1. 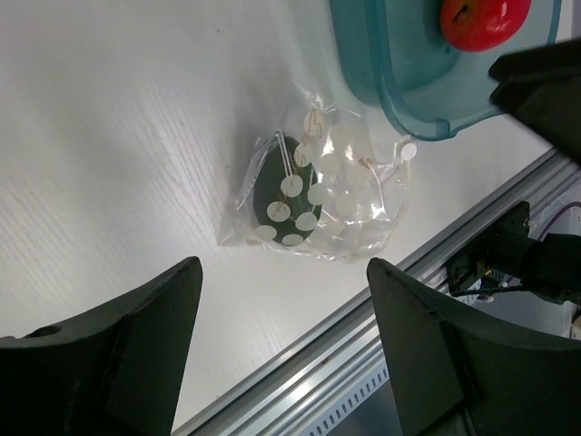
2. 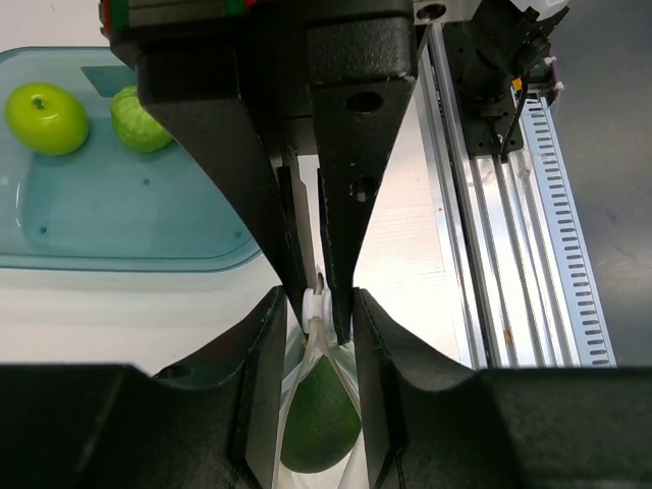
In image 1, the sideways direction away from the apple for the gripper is left.
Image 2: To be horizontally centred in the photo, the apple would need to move right.
